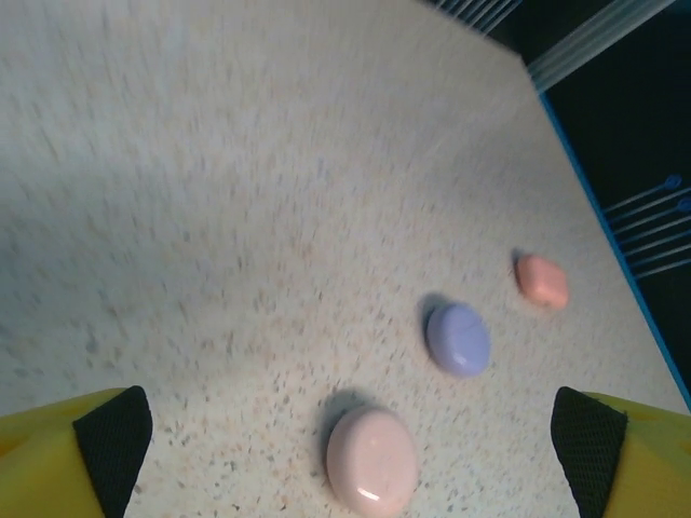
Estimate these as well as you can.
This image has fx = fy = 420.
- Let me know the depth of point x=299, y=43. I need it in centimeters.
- That's 31.4cm.
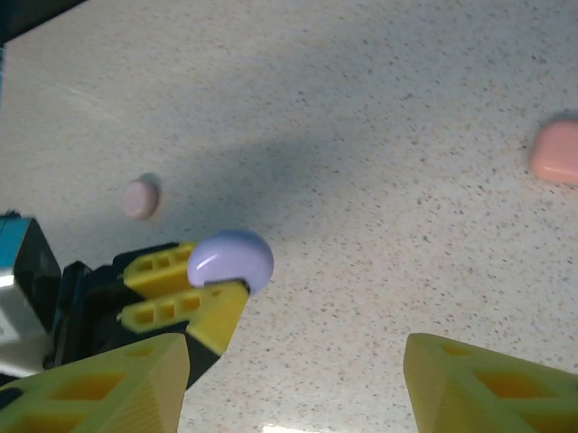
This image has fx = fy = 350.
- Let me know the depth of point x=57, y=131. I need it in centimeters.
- That's 54.9cm.
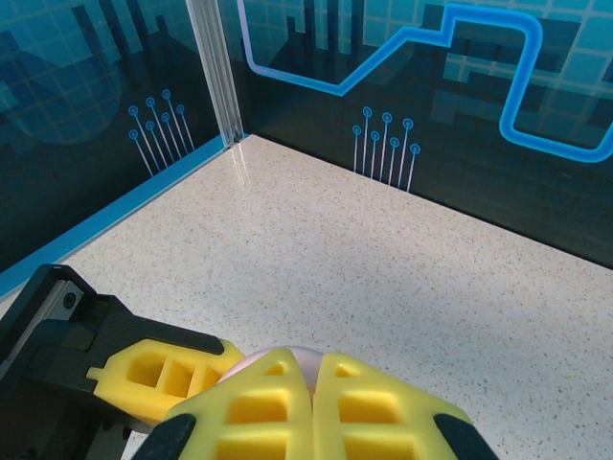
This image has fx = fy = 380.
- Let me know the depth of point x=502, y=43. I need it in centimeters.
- That's 44.4cm.
